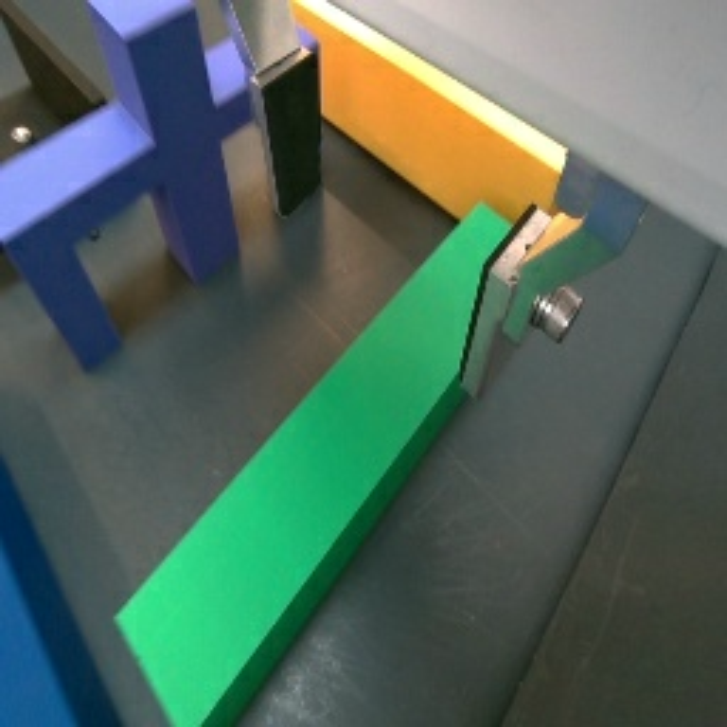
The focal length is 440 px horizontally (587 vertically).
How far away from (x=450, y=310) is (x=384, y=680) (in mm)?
111

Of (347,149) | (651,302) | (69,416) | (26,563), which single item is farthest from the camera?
(347,149)

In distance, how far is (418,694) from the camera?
159 mm

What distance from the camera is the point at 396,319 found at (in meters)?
0.185

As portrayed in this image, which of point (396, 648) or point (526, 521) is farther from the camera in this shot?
point (526, 521)

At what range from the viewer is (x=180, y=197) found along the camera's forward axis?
0.204m

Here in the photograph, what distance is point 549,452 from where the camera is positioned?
0.661 ft

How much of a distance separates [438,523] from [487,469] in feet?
0.098

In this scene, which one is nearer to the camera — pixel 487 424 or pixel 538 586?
pixel 538 586

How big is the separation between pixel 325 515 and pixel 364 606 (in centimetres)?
4.2

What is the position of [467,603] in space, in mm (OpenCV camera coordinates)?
(44, 71, 173)

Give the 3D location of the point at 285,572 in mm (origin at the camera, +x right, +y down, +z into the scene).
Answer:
(-22, 50, 141)

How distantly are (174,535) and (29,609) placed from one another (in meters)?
0.052

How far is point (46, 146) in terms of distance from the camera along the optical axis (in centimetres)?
18.0

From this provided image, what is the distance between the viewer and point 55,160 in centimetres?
17.6

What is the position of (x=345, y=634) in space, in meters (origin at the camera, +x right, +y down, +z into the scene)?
(-0.004, 0.077, 0.167)

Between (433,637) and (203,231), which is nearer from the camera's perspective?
(433,637)

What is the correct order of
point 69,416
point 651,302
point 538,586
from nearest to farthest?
point 538,586 < point 69,416 < point 651,302

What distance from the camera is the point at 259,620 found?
0.135m

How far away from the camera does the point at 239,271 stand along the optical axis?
0.242 meters

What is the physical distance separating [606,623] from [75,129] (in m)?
0.249

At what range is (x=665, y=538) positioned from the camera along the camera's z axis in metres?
0.156

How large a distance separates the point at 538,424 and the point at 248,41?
169mm
